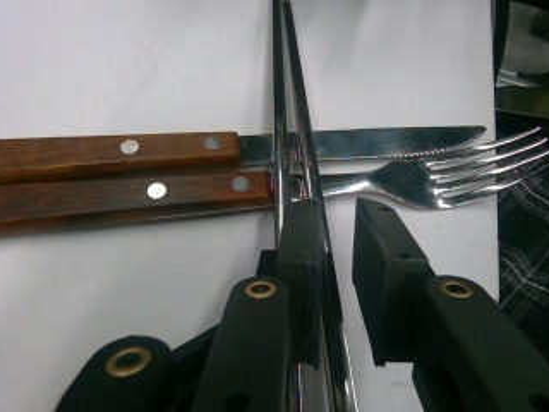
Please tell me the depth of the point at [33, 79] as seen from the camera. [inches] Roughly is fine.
about 6 in
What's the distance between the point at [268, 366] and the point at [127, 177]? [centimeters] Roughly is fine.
about 9 cm
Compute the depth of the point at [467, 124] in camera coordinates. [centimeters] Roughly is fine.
about 16 cm
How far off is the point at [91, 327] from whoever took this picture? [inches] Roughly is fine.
about 4 in
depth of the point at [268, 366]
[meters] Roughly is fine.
about 0.05 m
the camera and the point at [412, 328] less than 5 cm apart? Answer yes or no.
no
